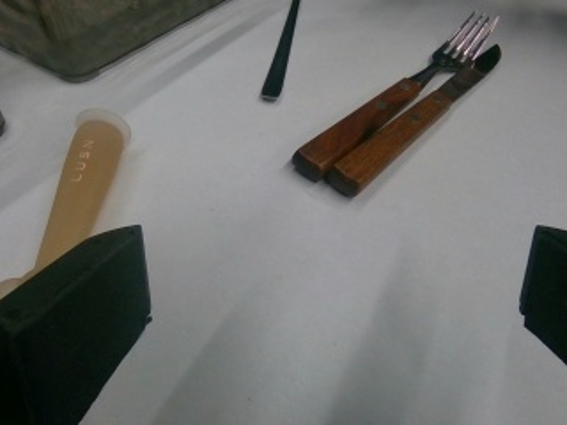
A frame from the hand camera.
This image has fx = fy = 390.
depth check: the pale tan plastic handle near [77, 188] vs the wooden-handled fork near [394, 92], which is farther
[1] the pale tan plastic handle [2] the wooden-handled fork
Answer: [2]
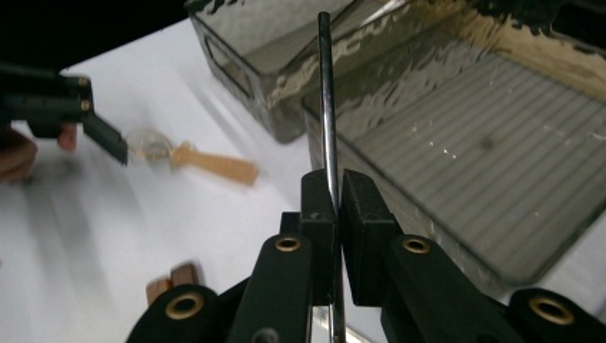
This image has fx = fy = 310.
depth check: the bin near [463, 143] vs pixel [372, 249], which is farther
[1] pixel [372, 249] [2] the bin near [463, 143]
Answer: [2]
